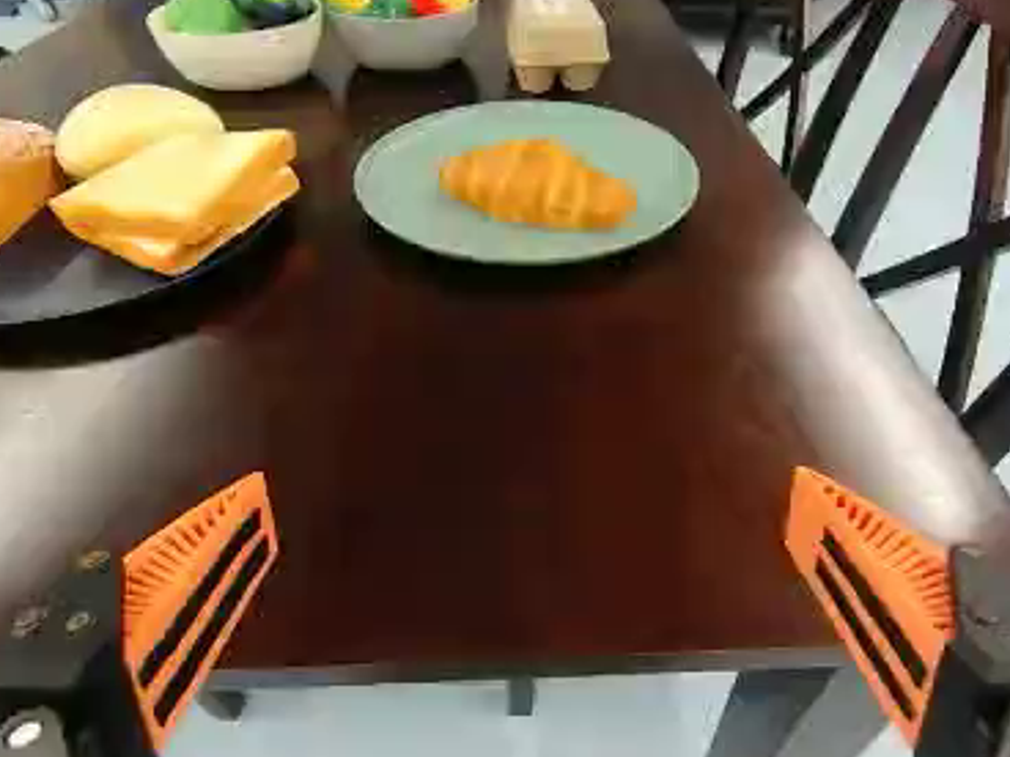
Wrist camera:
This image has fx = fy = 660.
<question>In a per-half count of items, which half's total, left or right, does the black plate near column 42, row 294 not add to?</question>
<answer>right</answer>
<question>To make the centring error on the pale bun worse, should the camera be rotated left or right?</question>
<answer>right</answer>
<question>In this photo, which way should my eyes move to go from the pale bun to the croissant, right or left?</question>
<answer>right</answer>
